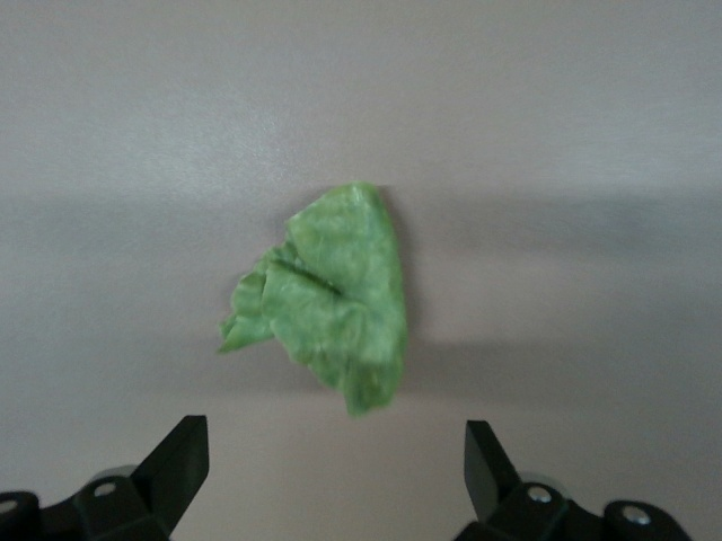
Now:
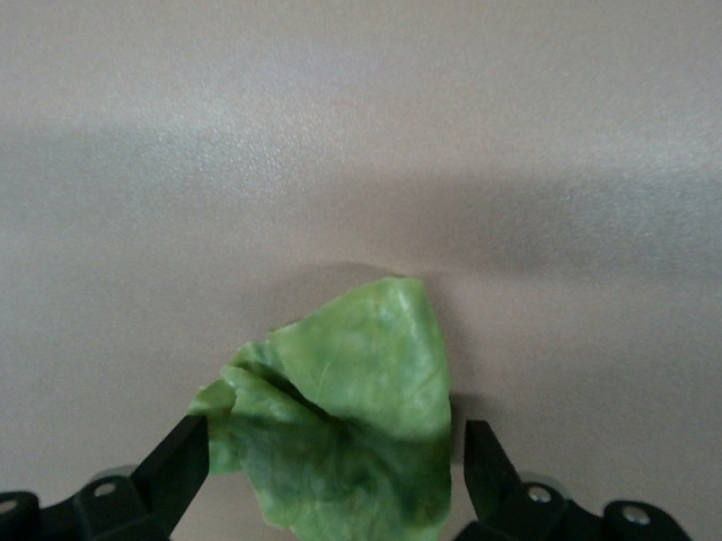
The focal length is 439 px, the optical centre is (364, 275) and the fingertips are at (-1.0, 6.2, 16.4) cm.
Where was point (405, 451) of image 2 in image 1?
[372, 291]
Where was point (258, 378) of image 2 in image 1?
[279, 265]
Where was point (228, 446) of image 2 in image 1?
[262, 318]
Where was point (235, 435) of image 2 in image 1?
[267, 305]
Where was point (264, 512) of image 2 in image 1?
[291, 356]
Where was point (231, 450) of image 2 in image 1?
[265, 320]
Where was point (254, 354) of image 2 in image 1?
[275, 254]
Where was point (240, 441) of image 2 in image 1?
[271, 308]
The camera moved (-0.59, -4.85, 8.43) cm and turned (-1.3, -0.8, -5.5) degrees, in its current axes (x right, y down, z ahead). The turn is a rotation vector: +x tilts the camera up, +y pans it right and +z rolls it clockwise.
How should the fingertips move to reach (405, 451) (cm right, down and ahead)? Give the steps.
Match in image 1: (372, 291)
Lens distortion: small
Corrected for the turn = (372, 291) rotated by (1.3, 0.8, 5.5) degrees = (377, 282)
Shift in y = 282 − 451 = -169 px
Pixels from centre = 282 − 275 = 7 px
Depth = (focal length × move down − pixels from centre × move ahead) / shift = (439 × (-4.85) − 7 × 8.43) / (-169) = (-2129.15 − 59.01) / (-169) = -2188.16 / (-169) = 12.9 cm
Right of the camera = (x − centre x) × depth / focal length = (405 − 364) × 12.9 / 439 = 1.2 cm
Down from the camera = (y − centre y) × depth / focal length = (451 − 275) × 12.9 / 439 = 5.2 cm
Offset = (right, down, depth) − fingertips = (1.2, 5.2, 12.9) − (-1.0, 6.2, 16.4) = (2.2, -1.0, -3.5) cm
Is that point where the fingertips would close? maybe
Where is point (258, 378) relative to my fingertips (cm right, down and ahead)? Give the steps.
Match in image 1: (279, 265)
Lens distortion: small
Corrected for the turn = (279, 265) rotated by (1.3, 0.8, 5.5) degrees = (287, 247)
Shift in y = 247 − 378 = -131 px
Pixels from centre = 247 − 275 = -28 px
Depth = (focal length × move down − pixels from centre × move ahead) / shift = (439 × (-4.85) − (-28) × 8.43) / (-131) = (-2129.15 − (-236.04)) / (-131) = -1893.11 / (-131) = 14.5 cm
Right of the camera = (x − centre x) × depth / focal length = (258 − 364) × 14.5 / 439 = -3.5 cm
Down from the camera = (y − centre y) × depth / focal length = (378 − 275) × 14.5 / 439 = 3.4 cm
Offset = (right, down, depth) − fingertips = (-3.5, 3.4, 14.5) − (-1.0, 6.2, 16.4) = (-2.5, -2.8, -1.9) cm
Is that point where the fingertips would close? no
